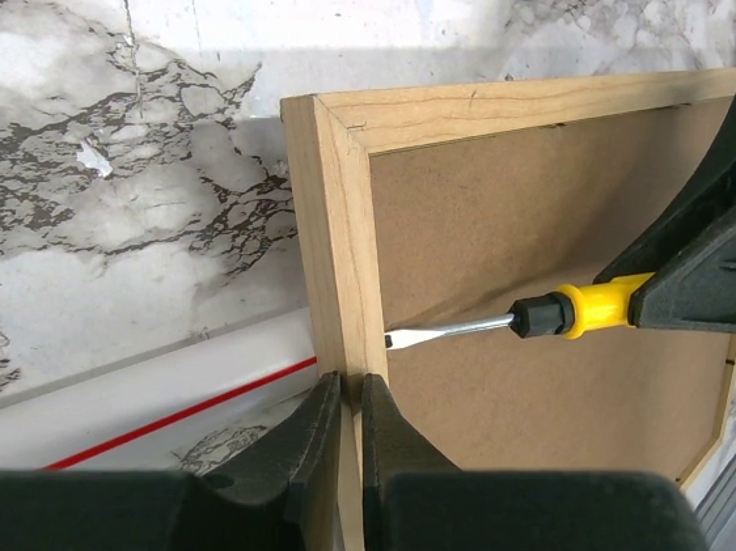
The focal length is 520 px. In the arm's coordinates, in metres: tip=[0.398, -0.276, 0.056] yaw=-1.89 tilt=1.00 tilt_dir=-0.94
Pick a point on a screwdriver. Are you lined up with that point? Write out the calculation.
Screwdriver: pixel (571, 310)
Spot straight below the gripper: (353, 385)
Offset right in the image: about 0.070 m
Offset up in the image: about 0.019 m
Image right, in the arm's axes = (cos(yaw), sin(yaw)) = (cos(-1.89), sin(-1.89)) = (-0.314, -0.949)
Image up, in the arm's axes = (-sin(yaw), cos(yaw)) = (0.949, -0.314)
Move = offset right * image right + offset up * image up = 0.070 * (-0.314, -0.949) + 0.019 * (0.949, -0.314) = (-0.004, -0.072) m
Target = tip + move = (0.398, -0.276) + (-0.004, -0.072) = (0.394, -0.348) m
Length of the move = sqrt((-0.004)^2 + (-0.072)^2) = 0.072 m
Lined up (within 0.02 m)? 0.072 >= 0.02, so no
